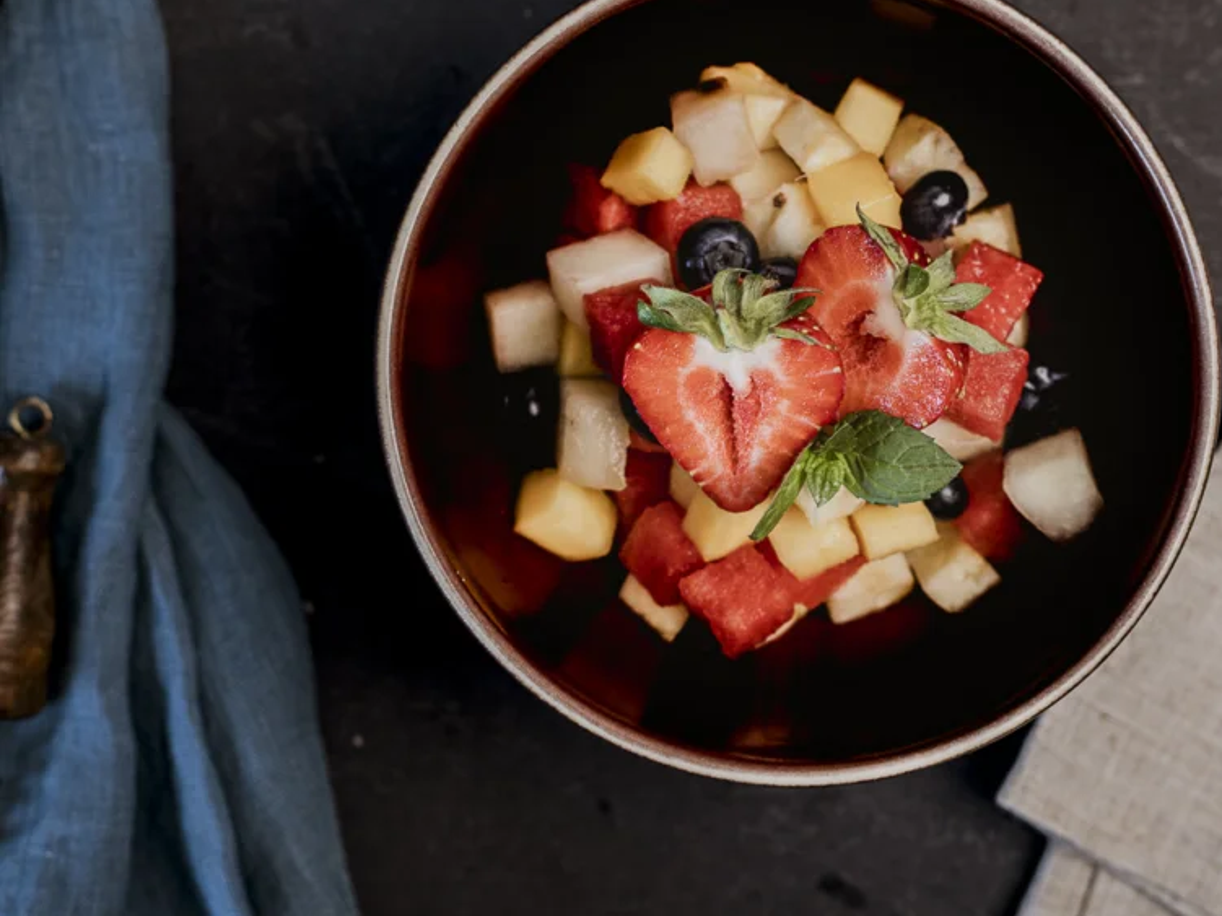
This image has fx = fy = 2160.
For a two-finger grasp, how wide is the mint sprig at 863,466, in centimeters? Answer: 1.6 cm
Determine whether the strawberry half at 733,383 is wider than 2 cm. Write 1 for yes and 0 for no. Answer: 1
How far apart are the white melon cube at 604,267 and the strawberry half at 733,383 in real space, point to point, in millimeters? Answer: 37 mm
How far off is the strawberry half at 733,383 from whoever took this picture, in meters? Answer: 0.380 m
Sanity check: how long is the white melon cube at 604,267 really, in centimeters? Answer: 2.2 cm
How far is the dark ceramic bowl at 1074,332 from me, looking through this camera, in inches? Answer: 16.6 in
